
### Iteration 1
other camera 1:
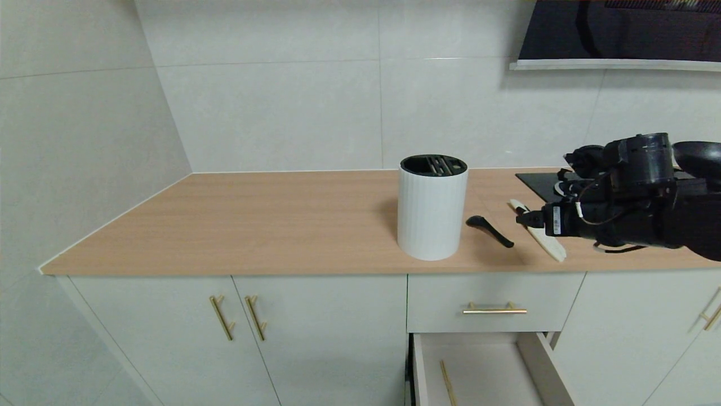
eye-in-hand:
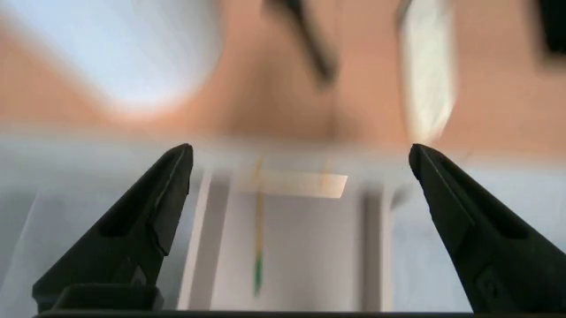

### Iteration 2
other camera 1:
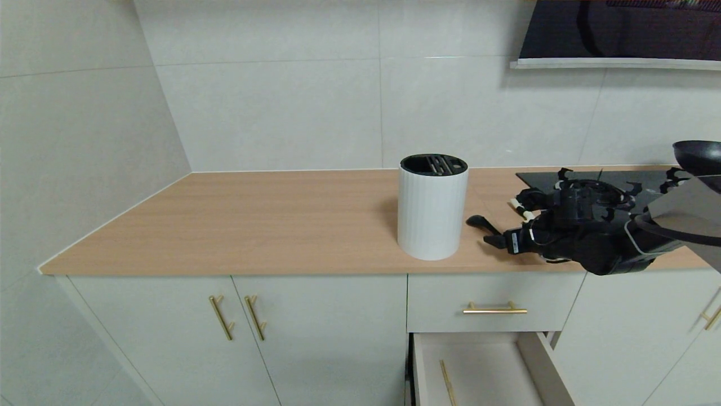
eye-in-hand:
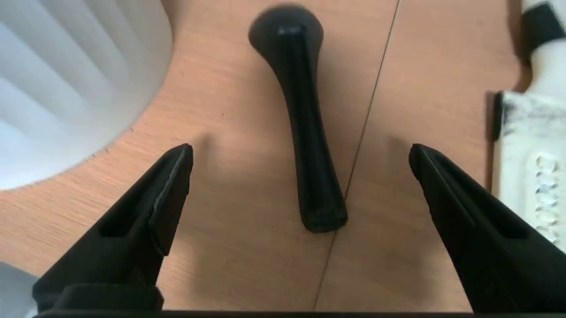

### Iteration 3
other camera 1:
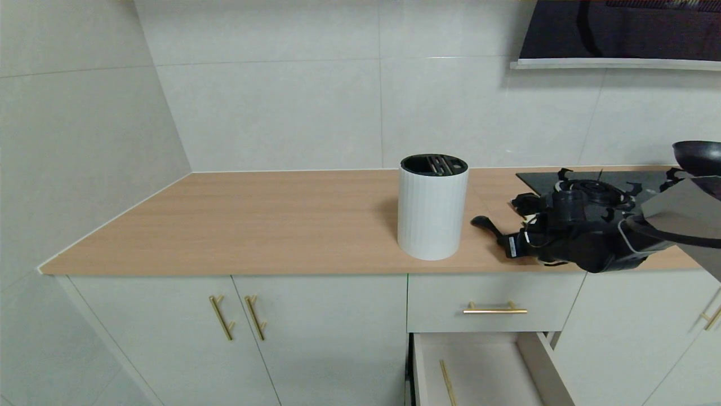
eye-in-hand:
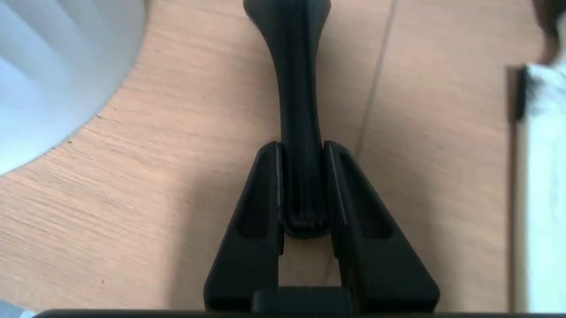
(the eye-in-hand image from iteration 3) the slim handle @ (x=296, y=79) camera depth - 13.7 cm
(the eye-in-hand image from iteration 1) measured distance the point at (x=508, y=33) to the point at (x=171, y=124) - 39.0 cm
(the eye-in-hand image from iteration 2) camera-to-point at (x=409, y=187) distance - 16.8 cm
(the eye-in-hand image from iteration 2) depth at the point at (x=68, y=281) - 6.3 cm
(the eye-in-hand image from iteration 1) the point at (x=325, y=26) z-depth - 34.3 cm
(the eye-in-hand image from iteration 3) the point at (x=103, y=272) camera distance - 12.6 cm
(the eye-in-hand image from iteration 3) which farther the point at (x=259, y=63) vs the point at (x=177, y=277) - the point at (x=259, y=63)
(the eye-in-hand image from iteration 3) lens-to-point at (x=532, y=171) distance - 13.6 cm
